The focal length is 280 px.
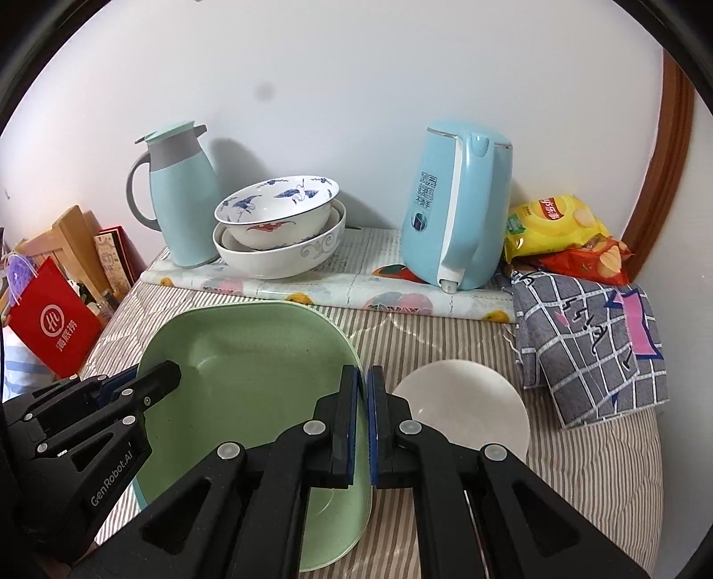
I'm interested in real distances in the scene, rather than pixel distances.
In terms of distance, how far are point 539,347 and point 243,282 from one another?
0.37 metres

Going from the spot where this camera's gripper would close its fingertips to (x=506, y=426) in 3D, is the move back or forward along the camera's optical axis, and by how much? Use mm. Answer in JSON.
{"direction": "forward", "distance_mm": 67}

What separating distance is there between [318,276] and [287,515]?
339mm

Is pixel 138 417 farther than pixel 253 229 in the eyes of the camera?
No

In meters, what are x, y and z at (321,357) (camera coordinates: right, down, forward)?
(-0.022, 0.029, 0.145)

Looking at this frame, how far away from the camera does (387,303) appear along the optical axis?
0.32 meters

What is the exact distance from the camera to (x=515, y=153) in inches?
13.32

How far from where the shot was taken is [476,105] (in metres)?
0.30

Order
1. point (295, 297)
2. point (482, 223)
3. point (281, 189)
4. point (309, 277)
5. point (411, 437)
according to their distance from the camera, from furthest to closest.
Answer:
1. point (281, 189)
2. point (309, 277)
3. point (295, 297)
4. point (482, 223)
5. point (411, 437)

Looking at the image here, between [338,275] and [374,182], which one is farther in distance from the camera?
[374,182]

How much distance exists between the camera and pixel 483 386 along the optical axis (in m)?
0.22

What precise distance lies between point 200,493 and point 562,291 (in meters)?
0.36

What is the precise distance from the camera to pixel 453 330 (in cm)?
31.9

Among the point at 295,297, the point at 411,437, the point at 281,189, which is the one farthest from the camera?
the point at 281,189

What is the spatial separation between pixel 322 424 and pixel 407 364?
22.3 centimetres

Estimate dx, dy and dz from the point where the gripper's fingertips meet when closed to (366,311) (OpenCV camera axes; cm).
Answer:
(0.4, -2.6, 21.1)

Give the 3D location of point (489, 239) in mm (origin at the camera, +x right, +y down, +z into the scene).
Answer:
(154, -77, 300)

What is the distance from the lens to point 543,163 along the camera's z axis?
0.34m

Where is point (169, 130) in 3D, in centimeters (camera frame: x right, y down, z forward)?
(-27.5, -24.7, 26.0)

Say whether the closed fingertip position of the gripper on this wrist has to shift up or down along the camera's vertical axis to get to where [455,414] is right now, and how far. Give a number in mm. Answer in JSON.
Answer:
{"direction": "down", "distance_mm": 68}

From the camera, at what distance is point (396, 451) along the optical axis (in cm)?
7.2

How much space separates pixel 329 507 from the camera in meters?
0.11

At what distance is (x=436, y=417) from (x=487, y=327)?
0.14 meters

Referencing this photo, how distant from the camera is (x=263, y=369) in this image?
0.15m

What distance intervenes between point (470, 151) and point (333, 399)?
0.751ft

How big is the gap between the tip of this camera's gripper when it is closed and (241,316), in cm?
7.7

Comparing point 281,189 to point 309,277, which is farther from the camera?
point 281,189
